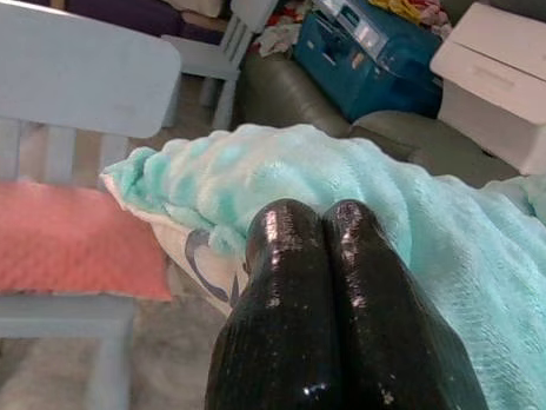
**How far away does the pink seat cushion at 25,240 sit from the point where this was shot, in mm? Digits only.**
694

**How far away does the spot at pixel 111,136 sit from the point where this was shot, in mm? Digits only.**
852

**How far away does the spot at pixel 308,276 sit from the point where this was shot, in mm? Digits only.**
70

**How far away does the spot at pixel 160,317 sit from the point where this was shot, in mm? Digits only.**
1089

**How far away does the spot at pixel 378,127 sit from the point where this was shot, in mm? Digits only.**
1072

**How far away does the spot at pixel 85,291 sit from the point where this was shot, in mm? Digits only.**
687

